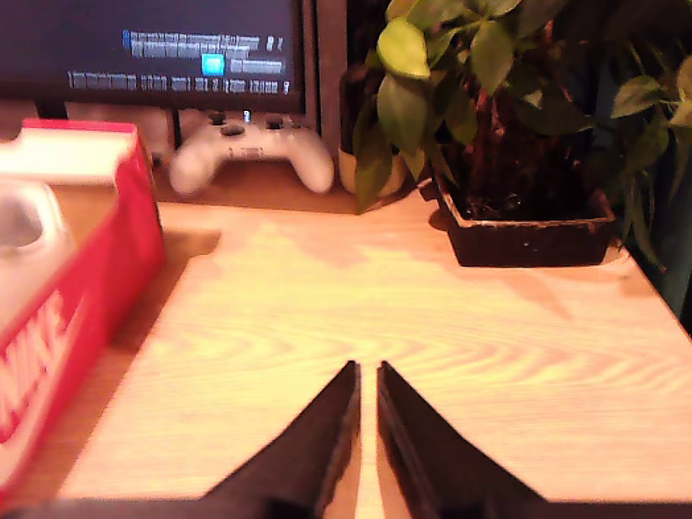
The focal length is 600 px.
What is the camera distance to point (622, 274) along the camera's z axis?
1.514ft

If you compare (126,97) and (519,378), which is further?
(126,97)

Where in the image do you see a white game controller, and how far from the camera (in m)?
(250, 152), 0.588 m

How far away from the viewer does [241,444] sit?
0.326 metres

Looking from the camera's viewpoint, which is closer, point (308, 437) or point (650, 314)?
point (308, 437)

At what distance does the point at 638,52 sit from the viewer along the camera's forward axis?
15.39 inches

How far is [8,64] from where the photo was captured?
1.531ft

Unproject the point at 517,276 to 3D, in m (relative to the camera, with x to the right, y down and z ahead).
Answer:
(0.131, 0.013, 0.459)

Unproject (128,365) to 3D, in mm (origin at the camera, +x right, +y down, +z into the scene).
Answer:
(-135, 66, 380)

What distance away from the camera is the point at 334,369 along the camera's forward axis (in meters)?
0.374

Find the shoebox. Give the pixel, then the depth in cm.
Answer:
(46, 344), 32.3 cm

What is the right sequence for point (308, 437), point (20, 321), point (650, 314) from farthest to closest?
1. point (650, 314)
2. point (20, 321)
3. point (308, 437)

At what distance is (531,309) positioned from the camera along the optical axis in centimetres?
42.3

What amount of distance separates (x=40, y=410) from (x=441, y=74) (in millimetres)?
322

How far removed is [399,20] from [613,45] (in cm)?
14.4

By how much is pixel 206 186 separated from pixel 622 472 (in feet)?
1.456

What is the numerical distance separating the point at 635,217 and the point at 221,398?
13.83 inches

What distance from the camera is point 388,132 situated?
44.2cm

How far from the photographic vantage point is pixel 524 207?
0.521 m
